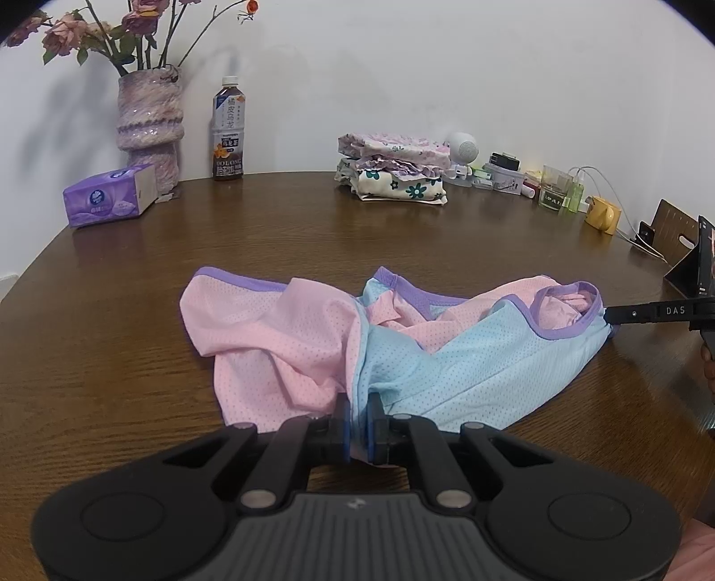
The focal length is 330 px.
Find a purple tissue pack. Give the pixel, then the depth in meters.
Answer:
(110, 195), 0.358 meters

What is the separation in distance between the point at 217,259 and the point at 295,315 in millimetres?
176

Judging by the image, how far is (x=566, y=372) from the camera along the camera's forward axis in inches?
8.50

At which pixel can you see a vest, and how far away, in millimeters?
(313, 340), 177 millimeters

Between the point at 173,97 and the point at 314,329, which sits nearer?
the point at 314,329

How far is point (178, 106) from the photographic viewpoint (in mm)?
445

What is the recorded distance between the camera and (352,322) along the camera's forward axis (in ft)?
0.567

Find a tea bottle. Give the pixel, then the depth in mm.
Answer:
[228,130], 516 mm

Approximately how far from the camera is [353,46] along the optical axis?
1.743ft

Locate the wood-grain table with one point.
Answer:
(313, 233)

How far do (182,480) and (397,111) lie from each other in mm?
803

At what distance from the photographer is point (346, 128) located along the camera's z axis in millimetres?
648

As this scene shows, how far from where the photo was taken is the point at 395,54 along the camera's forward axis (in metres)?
0.563

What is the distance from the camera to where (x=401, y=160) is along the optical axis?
483mm

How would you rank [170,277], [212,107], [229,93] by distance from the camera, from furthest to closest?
[212,107], [229,93], [170,277]

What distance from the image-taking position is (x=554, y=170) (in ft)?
2.260

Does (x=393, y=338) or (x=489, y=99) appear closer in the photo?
(x=393, y=338)

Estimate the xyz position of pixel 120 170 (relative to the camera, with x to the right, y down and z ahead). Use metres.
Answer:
(-0.359, -0.232, 0.369)

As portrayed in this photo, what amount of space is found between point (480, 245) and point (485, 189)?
1.456ft

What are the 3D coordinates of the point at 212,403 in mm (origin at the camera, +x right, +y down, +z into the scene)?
(-84, 46, 177)

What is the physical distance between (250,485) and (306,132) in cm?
72.7
